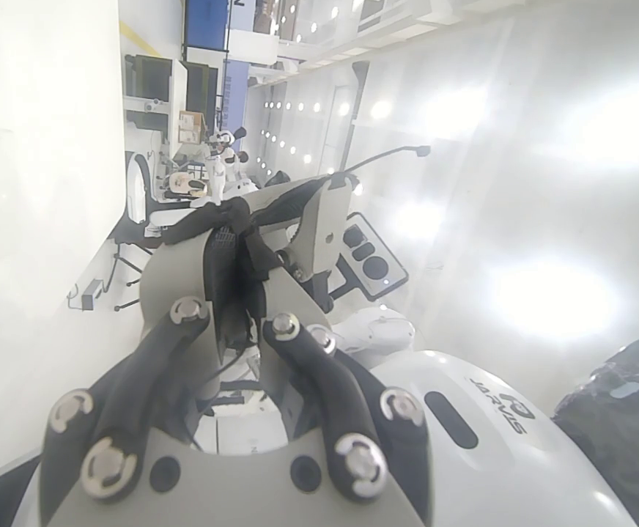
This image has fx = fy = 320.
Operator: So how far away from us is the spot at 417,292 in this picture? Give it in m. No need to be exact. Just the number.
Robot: 5.4
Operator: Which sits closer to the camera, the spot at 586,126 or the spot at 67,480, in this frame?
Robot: spot at 67,480
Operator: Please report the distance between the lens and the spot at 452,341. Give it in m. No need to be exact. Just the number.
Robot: 5.1
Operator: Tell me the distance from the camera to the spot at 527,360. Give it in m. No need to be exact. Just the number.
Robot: 4.5
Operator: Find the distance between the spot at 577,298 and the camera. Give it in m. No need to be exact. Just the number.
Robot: 4.0
